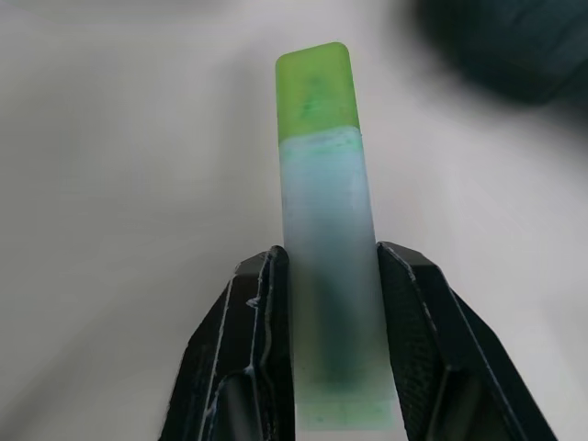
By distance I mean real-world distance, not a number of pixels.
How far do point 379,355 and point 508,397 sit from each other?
29mm

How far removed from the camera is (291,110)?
0.102 metres

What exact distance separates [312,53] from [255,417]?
96mm

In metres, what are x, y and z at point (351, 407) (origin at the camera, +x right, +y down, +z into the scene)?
(0.014, 0.041, 0.079)

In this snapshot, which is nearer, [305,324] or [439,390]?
[439,390]

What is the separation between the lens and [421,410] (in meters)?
0.064

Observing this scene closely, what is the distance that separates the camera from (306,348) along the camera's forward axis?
0.082m

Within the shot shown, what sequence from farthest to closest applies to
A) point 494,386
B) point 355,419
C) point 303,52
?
point 303,52 → point 355,419 → point 494,386

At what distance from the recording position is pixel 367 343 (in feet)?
0.264

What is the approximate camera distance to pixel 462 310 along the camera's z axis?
0.212ft

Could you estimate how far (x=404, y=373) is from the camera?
70 millimetres

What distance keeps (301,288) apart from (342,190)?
0.026 meters

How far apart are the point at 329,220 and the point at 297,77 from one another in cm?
4.4

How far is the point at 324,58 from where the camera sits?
0.106 metres

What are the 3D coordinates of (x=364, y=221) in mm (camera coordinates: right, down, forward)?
(18, 0, 90)

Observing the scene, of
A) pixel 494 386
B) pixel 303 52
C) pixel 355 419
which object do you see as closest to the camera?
pixel 494 386

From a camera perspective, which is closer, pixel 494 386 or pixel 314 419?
pixel 494 386

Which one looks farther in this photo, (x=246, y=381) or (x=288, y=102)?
(x=288, y=102)

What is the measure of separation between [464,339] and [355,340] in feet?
0.086

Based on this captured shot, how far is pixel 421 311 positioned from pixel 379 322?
0.063 ft

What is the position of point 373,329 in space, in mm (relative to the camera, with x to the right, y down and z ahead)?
(19, 24, 81)

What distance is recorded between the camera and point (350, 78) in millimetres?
105

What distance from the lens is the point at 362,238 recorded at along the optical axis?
0.290 feet
